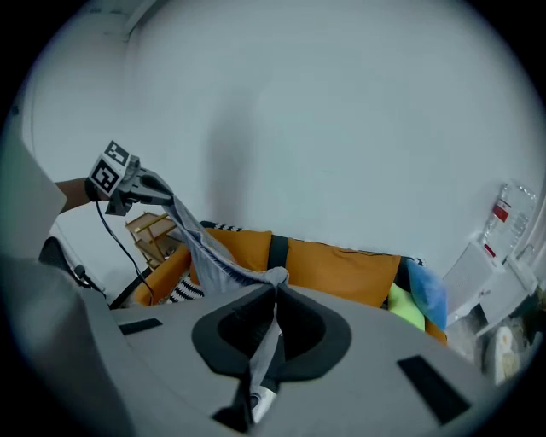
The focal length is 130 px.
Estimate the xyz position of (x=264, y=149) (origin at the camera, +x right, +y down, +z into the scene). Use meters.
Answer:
(-0.051, -0.325, 0.552)

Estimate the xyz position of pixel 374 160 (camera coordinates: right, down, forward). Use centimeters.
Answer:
(41.2, -24.8, 42.6)

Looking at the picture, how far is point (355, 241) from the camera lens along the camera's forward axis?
63.3 centimetres

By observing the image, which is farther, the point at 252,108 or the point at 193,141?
the point at 193,141

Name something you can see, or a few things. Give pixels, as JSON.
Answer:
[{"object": "wooden side table", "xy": [153, 228]}]

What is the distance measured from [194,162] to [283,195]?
0.610 meters

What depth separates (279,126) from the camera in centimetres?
48.1

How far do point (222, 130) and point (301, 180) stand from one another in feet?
1.573

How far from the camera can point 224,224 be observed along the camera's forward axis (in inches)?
34.95

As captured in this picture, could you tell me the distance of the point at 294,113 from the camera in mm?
435

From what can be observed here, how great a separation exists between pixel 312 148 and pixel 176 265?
1.068m

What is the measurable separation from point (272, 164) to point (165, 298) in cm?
106.1

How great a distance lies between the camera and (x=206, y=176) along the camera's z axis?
0.727m

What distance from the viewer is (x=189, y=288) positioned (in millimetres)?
718

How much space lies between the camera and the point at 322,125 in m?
0.429

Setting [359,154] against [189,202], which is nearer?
[359,154]

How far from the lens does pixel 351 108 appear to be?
36.0cm

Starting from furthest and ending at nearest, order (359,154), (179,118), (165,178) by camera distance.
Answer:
1. (165,178)
2. (179,118)
3. (359,154)
